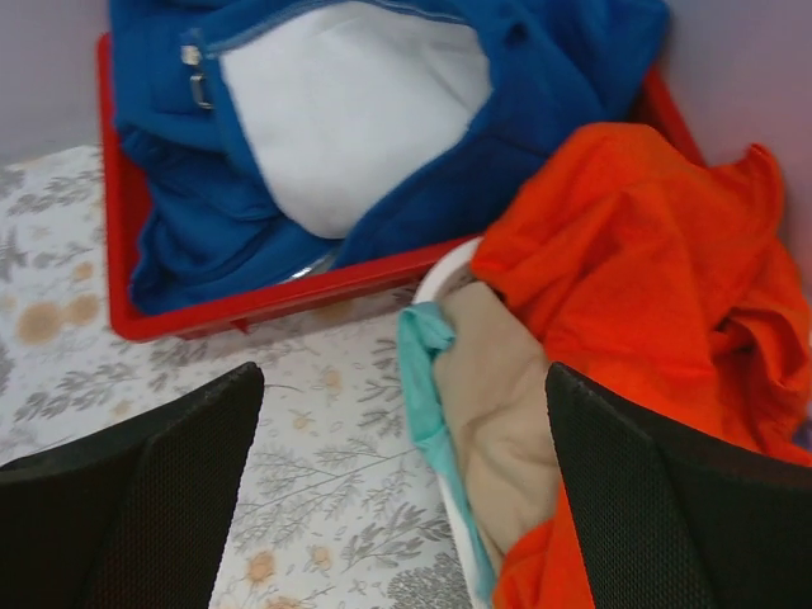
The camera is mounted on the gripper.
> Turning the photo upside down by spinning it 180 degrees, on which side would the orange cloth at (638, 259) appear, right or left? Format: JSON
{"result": "left"}
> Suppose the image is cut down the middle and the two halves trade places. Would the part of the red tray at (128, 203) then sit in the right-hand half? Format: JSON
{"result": "yes"}
